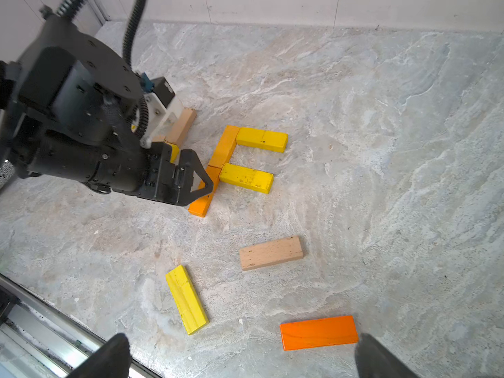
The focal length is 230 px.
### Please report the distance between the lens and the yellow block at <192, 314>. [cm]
32.1

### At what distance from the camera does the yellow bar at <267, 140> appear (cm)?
40.8

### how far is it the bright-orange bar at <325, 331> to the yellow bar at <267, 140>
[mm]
290

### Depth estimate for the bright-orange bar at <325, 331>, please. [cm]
28.5

